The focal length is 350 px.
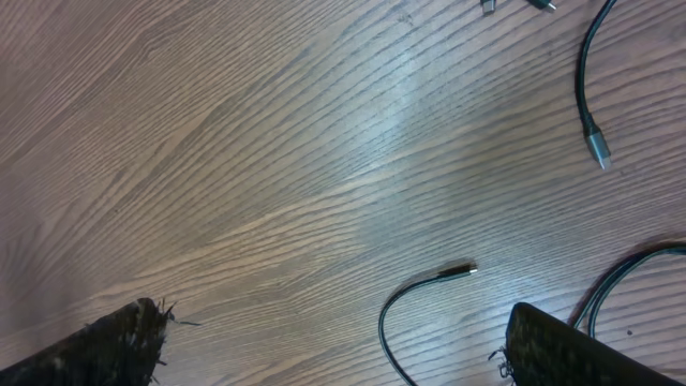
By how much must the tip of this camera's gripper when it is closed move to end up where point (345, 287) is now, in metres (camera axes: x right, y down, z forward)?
(0.006, 0.065, 0.263)

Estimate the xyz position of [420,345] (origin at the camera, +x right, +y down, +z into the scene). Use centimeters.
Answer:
(8.2, 15.6, 35.1)

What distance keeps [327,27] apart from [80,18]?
277 mm

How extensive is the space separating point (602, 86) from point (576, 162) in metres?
0.06

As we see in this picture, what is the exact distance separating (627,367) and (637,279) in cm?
29.1

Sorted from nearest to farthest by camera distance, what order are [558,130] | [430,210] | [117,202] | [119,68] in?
[558,130] → [430,210] → [119,68] → [117,202]

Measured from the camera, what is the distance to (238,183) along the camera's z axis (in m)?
0.36

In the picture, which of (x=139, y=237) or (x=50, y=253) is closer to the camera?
(x=139, y=237)

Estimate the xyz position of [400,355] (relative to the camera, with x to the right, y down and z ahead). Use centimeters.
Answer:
(6.3, 17.1, 36.1)

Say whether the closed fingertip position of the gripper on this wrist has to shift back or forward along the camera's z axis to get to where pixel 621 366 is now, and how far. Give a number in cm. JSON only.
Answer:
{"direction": "back", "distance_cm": 3.3}

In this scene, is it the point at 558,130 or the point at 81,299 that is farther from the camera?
the point at 81,299

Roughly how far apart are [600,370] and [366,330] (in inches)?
12.70

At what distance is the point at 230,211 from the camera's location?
0.37 metres

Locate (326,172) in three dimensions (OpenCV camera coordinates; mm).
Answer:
(-13, -18, 331)

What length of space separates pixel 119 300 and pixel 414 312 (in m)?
0.39

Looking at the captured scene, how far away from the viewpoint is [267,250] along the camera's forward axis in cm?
37.4

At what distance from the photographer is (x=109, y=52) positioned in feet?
1.20

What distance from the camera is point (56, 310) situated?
0.51 metres

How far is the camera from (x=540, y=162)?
0.28 metres

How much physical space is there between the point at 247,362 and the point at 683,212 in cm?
45.2

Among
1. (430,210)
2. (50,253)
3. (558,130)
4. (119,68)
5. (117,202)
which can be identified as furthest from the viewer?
(50,253)

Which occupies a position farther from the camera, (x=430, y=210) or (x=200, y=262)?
(x=200, y=262)

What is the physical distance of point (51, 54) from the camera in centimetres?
38.9

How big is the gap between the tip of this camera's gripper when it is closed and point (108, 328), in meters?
0.05

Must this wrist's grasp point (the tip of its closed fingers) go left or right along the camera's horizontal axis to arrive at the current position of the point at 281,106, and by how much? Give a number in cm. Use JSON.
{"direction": "left", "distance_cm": 5.5}

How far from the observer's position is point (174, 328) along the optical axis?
448mm

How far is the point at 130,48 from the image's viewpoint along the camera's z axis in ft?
1.18
